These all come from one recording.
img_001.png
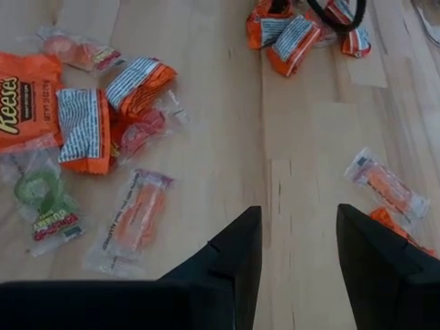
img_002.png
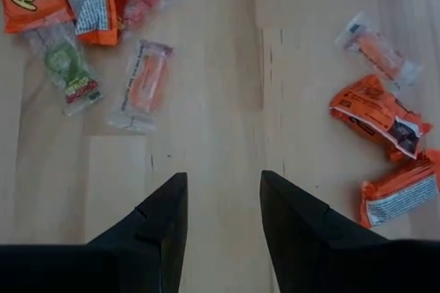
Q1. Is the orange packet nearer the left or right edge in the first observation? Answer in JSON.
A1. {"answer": "left"}

